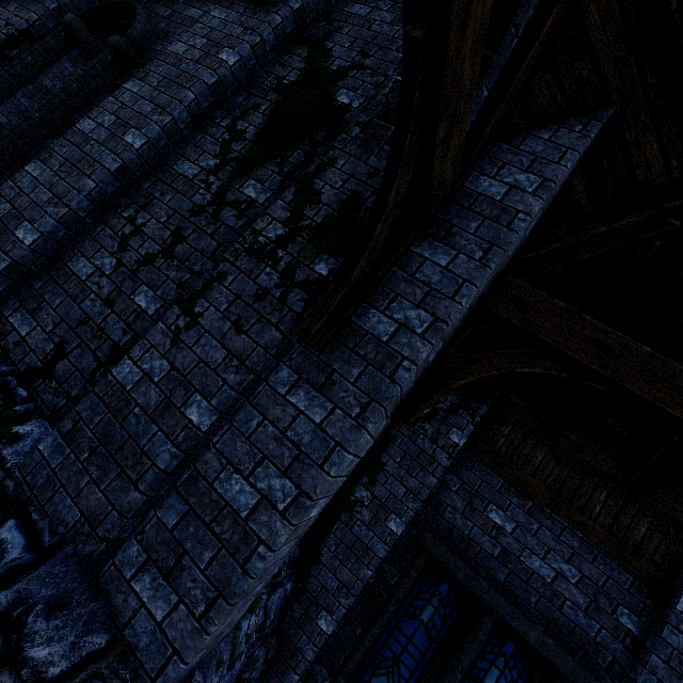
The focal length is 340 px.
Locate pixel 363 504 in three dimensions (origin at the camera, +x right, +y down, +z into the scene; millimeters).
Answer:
(309, 2299, 4824)

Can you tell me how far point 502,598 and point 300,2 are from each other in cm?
787

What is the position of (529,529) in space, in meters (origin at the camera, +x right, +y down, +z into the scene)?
(2.57, 2.57, 4.65)

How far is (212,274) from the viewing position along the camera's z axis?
2902mm

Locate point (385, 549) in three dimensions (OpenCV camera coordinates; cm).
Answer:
(60, 280, 460)

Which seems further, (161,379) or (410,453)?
(410,453)

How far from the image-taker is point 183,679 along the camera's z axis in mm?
2131

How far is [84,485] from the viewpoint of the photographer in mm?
2424

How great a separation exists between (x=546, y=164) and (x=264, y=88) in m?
3.37

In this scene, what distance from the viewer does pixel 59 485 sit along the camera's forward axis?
96.6 inches

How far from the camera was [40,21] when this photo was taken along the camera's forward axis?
17.2ft

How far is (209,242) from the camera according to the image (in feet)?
11.2

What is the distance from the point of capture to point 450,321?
244 cm

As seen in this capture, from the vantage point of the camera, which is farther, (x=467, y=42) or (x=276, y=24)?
(x=276, y=24)

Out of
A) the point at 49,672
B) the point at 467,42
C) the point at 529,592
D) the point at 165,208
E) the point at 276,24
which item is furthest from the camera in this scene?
the point at 529,592

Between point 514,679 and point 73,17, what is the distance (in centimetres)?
1089

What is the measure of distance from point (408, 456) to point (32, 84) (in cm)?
764

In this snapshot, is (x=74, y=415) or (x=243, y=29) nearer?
(x=74, y=415)

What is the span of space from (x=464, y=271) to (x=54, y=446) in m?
3.34

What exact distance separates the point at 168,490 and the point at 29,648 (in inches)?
39.0

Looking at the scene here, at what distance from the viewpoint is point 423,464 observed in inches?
192

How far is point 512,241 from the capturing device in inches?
102

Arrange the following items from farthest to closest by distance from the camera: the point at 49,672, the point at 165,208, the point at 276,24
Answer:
the point at 276,24, the point at 165,208, the point at 49,672
